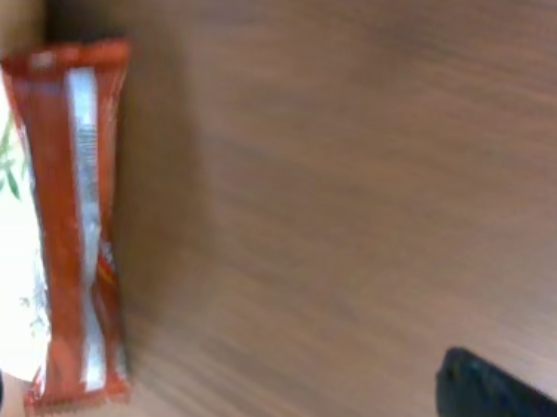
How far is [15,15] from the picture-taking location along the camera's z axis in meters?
0.18

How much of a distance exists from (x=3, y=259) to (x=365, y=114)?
18.0 cm

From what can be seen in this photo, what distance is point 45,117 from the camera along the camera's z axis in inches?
7.31

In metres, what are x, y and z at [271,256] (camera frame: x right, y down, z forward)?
(-0.003, 0.019, 0.197)

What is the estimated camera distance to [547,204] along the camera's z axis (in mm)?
159

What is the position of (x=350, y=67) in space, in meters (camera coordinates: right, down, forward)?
(0.024, -0.049, 0.169)

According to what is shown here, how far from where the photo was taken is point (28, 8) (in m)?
0.18

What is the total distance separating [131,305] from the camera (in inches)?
9.15

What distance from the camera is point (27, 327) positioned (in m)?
0.24

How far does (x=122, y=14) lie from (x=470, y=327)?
182 mm

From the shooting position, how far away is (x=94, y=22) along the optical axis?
0.20 m

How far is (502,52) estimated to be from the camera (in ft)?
0.50

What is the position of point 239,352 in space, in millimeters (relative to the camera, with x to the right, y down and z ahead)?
(-18, 64, 215)

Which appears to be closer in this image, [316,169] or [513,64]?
[513,64]

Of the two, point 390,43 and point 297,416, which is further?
point 297,416

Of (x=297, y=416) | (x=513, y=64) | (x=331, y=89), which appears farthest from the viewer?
(x=297, y=416)

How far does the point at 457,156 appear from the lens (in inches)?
6.48

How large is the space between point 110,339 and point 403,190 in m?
0.15

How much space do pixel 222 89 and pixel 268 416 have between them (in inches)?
5.65

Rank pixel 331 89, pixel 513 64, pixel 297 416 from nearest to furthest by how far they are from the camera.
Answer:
pixel 513 64 → pixel 331 89 → pixel 297 416

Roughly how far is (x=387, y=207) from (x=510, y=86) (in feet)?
0.17
